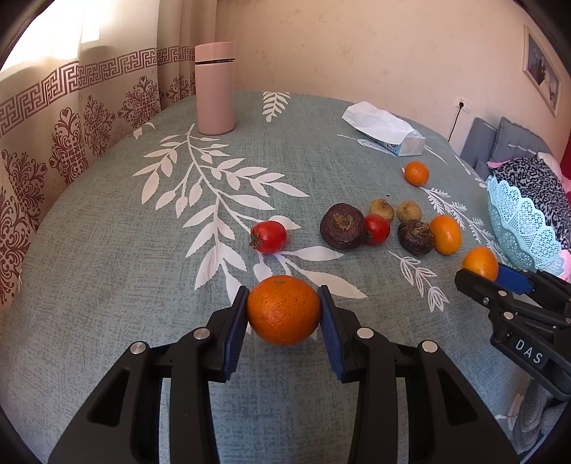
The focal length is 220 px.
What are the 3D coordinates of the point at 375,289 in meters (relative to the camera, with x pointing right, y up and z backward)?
(0.073, -0.043, -0.160)

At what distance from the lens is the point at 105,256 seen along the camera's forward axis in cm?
14.5

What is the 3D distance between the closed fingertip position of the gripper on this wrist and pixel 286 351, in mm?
37

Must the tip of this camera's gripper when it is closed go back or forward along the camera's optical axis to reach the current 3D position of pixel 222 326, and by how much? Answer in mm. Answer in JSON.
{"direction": "back", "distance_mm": 49}

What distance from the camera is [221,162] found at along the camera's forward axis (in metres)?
0.258

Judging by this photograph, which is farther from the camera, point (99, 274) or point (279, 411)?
point (99, 274)

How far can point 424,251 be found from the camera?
7.09 inches

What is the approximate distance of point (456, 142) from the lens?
113.2cm

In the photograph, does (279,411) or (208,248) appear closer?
(279,411)

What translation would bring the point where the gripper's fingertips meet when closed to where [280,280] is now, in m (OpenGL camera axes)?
(-0.001, 0.012, 0.019)

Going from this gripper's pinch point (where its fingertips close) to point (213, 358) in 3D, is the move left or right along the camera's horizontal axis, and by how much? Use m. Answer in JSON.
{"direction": "left", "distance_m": 0.024}

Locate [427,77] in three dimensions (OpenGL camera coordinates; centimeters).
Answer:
(86.8, 94.6, -85.1)

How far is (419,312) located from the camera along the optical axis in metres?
0.147

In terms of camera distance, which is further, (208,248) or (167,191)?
(167,191)

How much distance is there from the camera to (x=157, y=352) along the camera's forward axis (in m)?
0.066

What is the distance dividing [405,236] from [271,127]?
0.287 m

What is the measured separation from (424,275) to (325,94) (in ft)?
3.802

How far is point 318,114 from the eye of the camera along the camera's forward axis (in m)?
0.416

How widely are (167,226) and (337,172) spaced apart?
209 mm

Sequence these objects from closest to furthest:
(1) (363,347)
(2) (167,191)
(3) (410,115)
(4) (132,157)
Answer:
(1) (363,347), (2) (167,191), (4) (132,157), (3) (410,115)

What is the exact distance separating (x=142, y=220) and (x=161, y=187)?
0.051 m

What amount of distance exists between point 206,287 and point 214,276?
0.012 meters

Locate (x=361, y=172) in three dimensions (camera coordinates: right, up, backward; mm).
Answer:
(106, 85, -278)

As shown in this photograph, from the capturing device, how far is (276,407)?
0.096 metres

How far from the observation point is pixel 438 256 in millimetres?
190

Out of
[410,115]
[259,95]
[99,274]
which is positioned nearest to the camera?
[99,274]

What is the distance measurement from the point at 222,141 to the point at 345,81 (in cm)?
103.6
